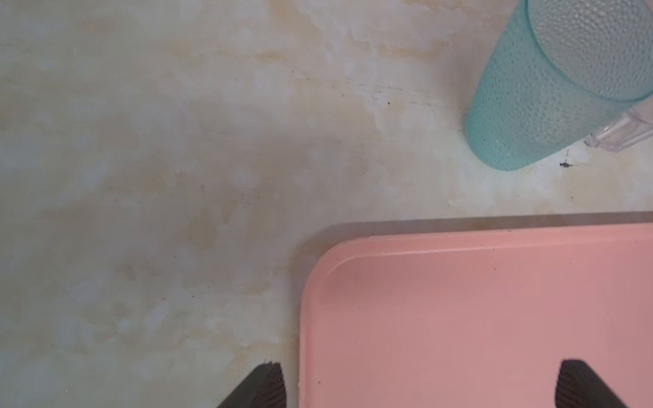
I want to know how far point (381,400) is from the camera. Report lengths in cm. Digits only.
22
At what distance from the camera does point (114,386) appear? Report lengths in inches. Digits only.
9
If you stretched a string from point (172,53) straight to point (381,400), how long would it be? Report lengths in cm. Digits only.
24
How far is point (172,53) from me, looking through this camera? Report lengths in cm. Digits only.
28
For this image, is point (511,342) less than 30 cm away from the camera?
Yep.
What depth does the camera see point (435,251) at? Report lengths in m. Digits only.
0.24
